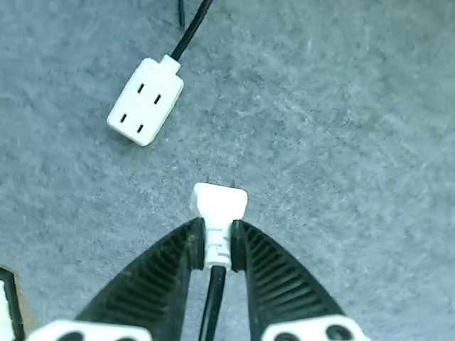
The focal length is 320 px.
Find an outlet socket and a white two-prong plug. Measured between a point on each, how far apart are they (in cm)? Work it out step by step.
Outlet socket: at (146, 102), depth: about 20.6 cm
White two-prong plug: at (219, 202), depth: about 13.9 cm
Offset across the image: about 7.7 cm
Depth offset = 20.6 - 13.9 = 6.7 cm
Distance = sqrt(offset across the image^2 + depth offset^2) = sqrt(7.7^2 + 6.7^2) = 10.2 cm
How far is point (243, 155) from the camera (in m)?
0.230
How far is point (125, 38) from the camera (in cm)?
21.8
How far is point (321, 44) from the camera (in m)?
0.221
